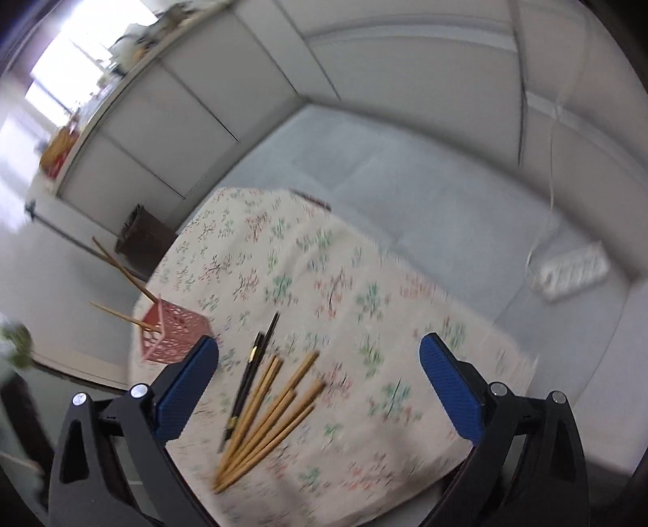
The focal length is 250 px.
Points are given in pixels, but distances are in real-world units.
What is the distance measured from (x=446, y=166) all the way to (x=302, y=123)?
77.6cm

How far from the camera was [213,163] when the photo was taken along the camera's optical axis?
111.5 cm

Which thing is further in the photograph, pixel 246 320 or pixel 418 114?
pixel 418 114

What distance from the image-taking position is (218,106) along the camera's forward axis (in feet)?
3.053

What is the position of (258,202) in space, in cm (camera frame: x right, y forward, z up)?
(-12.1, 47.1, 13.1)

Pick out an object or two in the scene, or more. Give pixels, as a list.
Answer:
- white power strip [575, 267]

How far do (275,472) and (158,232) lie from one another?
3.618ft

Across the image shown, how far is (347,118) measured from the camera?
3.015 ft

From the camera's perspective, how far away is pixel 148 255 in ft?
3.131

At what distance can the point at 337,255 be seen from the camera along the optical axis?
0.313 meters

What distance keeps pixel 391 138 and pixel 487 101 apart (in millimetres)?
425

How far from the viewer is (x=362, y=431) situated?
20.8cm

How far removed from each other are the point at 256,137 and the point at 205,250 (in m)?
0.953

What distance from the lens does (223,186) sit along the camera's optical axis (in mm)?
1150

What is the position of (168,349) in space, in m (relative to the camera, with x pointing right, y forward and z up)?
(-0.209, 0.287, -0.112)

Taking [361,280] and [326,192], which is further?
[326,192]

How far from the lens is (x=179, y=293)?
448mm

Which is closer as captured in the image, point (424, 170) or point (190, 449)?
point (190, 449)
